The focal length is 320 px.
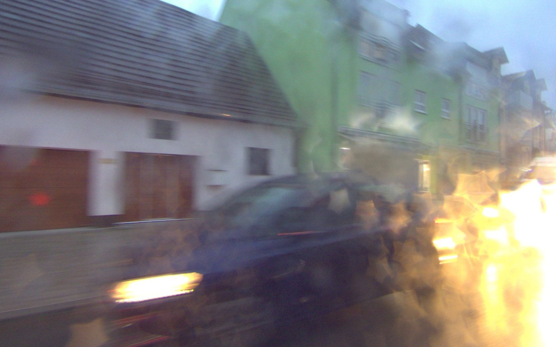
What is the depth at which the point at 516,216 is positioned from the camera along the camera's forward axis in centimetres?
736

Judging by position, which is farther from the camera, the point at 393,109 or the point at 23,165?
the point at 393,109

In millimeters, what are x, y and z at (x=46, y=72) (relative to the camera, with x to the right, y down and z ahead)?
(-5913, -2479, 8051)

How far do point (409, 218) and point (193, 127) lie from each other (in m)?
8.24

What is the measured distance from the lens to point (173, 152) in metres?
10.5

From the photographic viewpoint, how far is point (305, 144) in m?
13.4

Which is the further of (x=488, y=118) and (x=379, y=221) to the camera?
(x=488, y=118)

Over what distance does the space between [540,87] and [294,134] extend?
31.4 m

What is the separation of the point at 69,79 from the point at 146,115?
2.15 m

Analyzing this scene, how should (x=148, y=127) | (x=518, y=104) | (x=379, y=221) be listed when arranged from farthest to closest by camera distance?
(x=518, y=104)
(x=148, y=127)
(x=379, y=221)

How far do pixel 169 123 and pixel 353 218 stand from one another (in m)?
8.19

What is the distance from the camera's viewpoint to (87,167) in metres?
8.98

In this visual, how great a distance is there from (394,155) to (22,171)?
1435cm

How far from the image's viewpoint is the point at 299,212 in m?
3.97

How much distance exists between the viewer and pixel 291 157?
13574mm

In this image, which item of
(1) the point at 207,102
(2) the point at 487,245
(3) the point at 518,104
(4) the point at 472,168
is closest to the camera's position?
(2) the point at 487,245

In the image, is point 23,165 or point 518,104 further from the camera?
point 518,104

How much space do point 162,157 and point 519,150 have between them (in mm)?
31657

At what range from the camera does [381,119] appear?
1461cm

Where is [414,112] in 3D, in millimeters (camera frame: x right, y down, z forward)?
(6985, -3009, 16681)

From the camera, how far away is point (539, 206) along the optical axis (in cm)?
718

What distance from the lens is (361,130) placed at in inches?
540

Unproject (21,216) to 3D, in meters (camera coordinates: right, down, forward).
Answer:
(-6.55, 1.05, 8.06)
